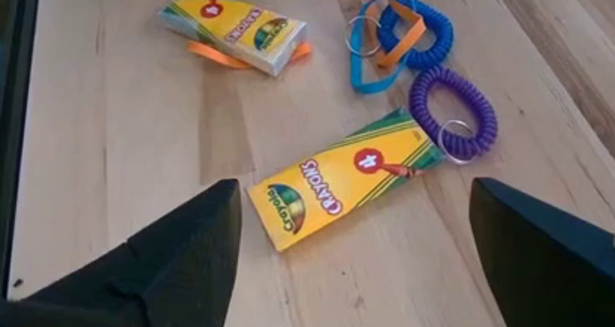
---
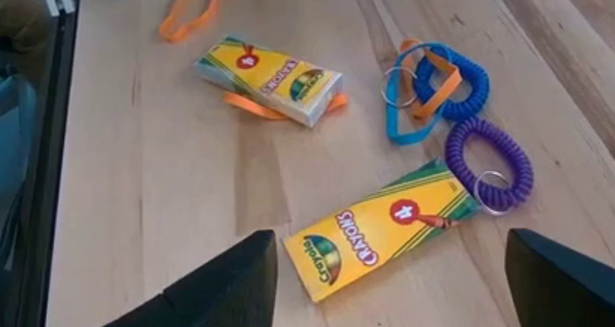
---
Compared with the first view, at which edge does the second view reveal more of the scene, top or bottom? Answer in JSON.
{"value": "top"}

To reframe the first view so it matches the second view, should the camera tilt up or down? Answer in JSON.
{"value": "up"}

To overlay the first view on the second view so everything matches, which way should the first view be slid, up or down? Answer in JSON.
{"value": "down"}

